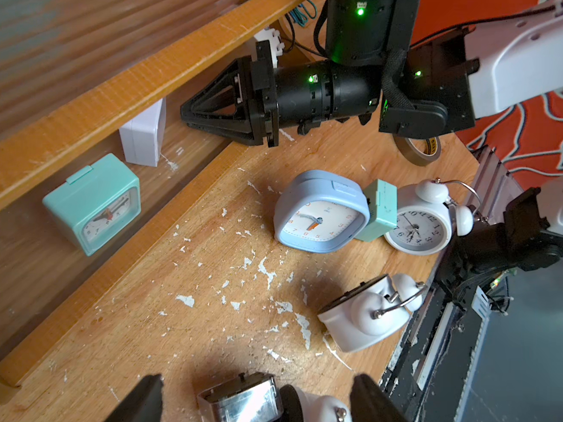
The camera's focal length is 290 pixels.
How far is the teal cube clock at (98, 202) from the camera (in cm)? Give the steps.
Real size ~ 5.5 cm
Edge pixels: (74, 173), (120, 229)
Apparent size = sqrt((120 - 74)**2 + (229 - 173)**2) = 72 px
Distance = focal length * real size / apparent size = 290 * 5.5 / 72 = 22.2 cm
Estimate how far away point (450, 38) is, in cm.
25.6
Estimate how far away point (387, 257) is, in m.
0.42
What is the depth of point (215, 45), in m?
0.20
